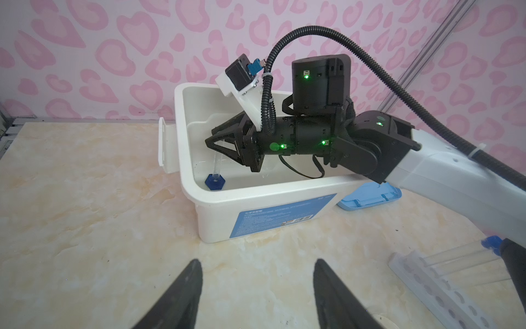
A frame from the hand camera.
am I lined up on the white bin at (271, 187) to within 20 mm
Answer yes or no.

no

Along the gripper's forward direction, how far do the fingertips have left to the white bin (mm)?

about 122 mm

